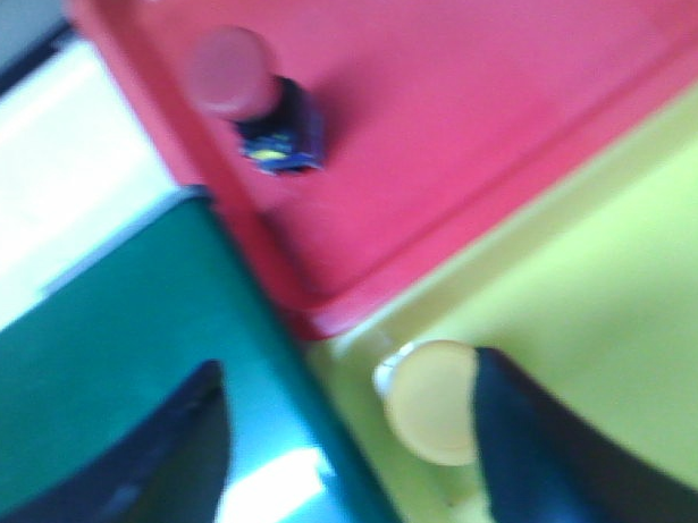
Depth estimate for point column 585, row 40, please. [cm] 26.2
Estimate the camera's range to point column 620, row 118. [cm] 22.4
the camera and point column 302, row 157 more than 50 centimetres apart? nope
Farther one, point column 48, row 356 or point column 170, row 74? point column 170, row 74
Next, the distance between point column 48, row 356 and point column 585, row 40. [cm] 27.2
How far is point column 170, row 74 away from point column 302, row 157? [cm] 11.3
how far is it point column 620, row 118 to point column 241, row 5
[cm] 21.2
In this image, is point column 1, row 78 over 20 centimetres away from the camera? yep
